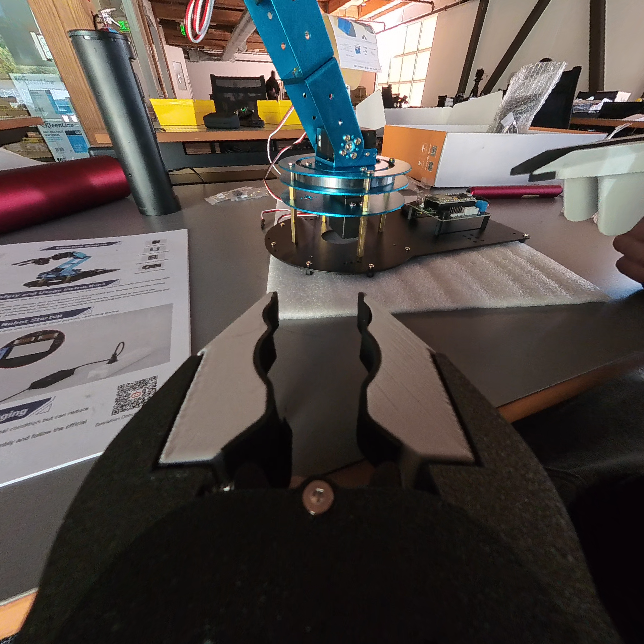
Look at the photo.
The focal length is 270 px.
1. In terms of depth, which comes first from the camera: the spot at pixel <223, 470> or the spot at pixel <149, 359>?
the spot at pixel <223, 470>
2. If I'm looking through this camera, how far away is the spot at pixel <627, 292>? Answer in centimeters. Roughly is fine.
~23 cm
3. Work out how far the spot at pixel <113, 176> is from the camera's viewpoint. Answer in centimeters. Roughly is fine.
~40 cm
4. How much farther into the scene does the spot at pixel <365, 262> lie than the spot at pixel <215, 547>? Answer in centimeters. Roughly is fine.
~20 cm
